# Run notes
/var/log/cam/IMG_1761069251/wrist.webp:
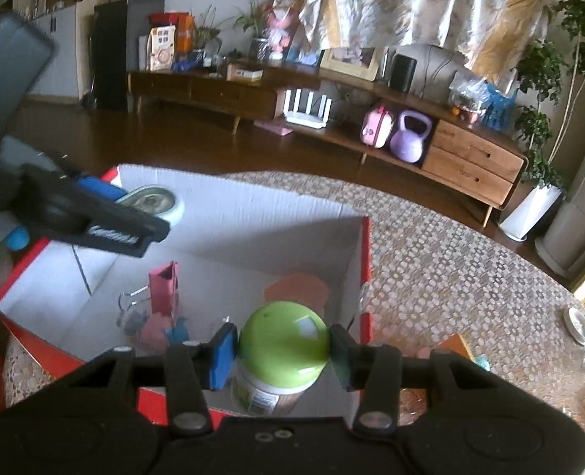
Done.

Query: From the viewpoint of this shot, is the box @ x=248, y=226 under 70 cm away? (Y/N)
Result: Y.
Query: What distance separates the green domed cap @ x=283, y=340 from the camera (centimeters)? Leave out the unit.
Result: 11.4
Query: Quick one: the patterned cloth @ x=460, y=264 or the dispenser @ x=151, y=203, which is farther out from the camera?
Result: patterned cloth
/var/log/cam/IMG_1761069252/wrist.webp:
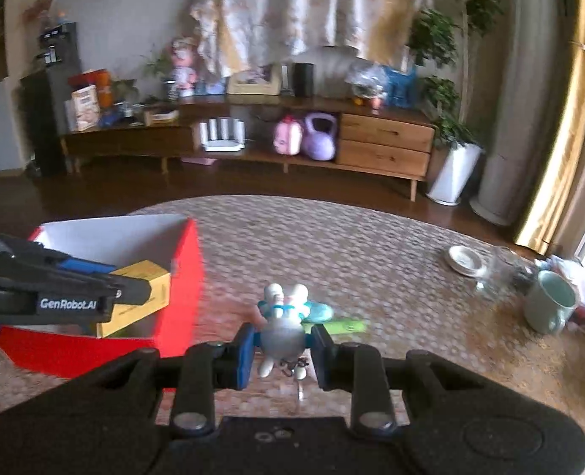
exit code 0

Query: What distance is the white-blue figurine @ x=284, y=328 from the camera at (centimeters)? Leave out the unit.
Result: 13.2
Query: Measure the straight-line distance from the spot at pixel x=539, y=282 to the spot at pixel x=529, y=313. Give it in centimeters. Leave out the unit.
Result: 5.9
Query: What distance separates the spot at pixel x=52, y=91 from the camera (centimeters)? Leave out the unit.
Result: 162.4
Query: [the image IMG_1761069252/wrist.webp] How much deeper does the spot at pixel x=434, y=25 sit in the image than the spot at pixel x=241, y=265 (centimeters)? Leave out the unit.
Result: 70.6
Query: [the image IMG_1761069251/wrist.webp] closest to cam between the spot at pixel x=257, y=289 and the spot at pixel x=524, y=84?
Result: spot at pixel x=257, y=289
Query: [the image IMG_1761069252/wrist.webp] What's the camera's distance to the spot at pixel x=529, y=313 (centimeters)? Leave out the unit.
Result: 40.0
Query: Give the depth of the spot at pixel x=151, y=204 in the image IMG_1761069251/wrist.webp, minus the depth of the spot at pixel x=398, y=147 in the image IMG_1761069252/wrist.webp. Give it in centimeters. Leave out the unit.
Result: -134.4
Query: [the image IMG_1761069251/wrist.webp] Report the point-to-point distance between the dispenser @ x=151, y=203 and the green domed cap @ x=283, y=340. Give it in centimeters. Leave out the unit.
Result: 18.1
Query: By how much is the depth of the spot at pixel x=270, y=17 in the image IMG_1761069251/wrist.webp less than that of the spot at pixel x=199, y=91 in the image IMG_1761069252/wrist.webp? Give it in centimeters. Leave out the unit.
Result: 30.5
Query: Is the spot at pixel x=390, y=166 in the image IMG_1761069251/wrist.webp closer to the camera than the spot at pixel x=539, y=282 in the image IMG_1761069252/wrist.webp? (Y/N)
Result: N.
